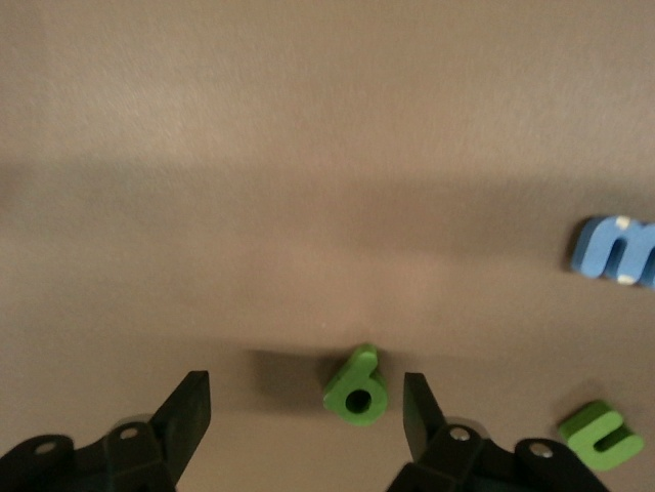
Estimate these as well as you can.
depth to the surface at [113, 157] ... 6.3 inches
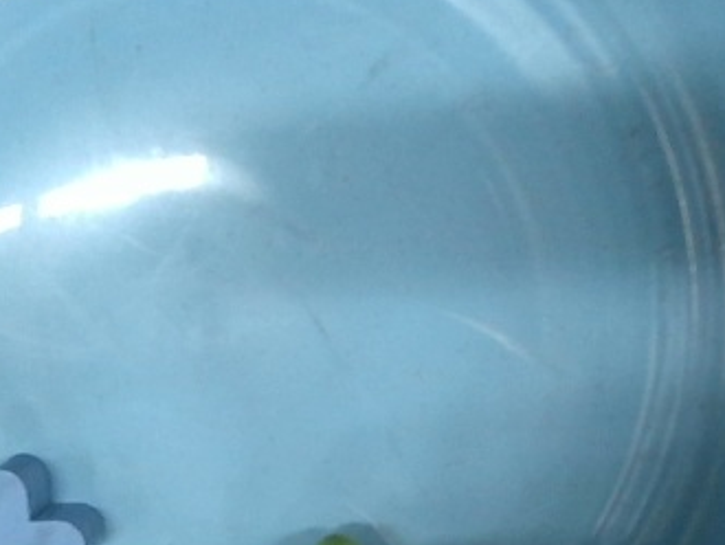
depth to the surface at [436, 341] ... 5.9 inches
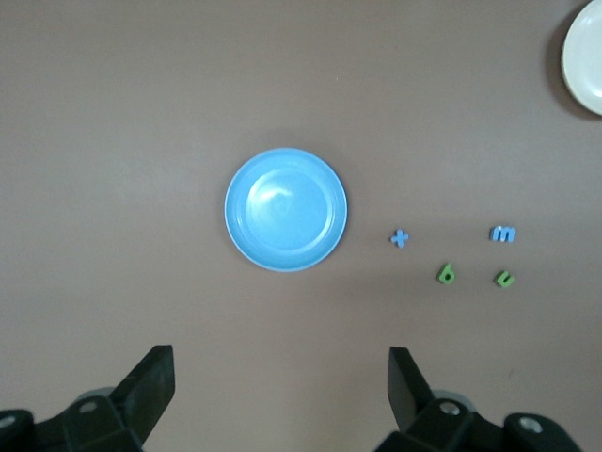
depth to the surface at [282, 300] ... 24.9 inches
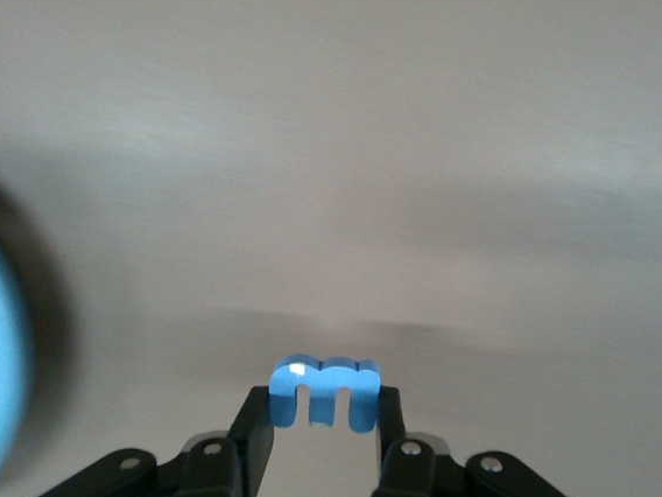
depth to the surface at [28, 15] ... 8.2 inches
